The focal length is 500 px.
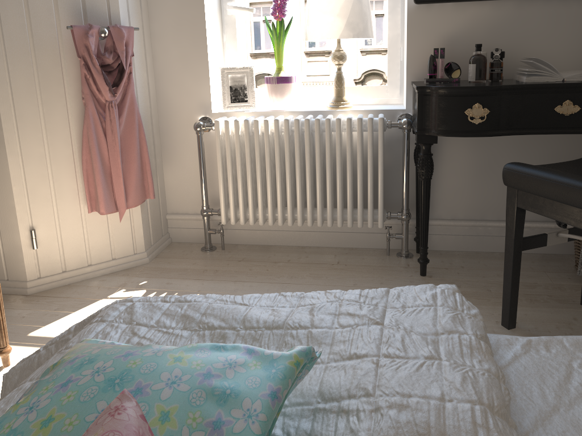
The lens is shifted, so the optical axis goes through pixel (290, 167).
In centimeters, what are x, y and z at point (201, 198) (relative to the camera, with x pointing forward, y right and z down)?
(263, -47, 17)

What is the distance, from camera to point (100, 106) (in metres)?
2.18

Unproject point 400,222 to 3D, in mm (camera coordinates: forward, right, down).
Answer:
(2452, 538, 268)

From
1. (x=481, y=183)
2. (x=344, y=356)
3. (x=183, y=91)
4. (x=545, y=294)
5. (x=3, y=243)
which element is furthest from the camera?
(x=183, y=91)

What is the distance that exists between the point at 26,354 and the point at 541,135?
2248 mm

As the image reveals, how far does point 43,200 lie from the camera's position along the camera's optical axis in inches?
84.1

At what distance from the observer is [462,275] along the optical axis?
7.14 feet

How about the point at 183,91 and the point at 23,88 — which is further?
the point at 183,91

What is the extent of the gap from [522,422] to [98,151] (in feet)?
6.33

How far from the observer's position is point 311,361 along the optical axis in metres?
0.63

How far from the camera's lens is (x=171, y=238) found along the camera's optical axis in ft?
8.85

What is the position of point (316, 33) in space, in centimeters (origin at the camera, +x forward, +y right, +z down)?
(230, 12, -62)

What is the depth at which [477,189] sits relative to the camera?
237 centimetres

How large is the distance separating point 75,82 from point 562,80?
78.4 inches

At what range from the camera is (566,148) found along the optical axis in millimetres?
2266

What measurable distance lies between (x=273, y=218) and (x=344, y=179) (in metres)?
0.40

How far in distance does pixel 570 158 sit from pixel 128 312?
6.86 feet

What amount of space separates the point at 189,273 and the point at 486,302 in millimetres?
1276

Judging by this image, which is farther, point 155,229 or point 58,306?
point 155,229

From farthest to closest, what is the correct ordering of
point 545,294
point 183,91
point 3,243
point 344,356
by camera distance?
point 183,91, point 3,243, point 545,294, point 344,356

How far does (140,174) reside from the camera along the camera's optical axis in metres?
2.34

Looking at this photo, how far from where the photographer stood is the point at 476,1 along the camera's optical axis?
2.20 metres

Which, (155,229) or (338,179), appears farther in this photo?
(155,229)
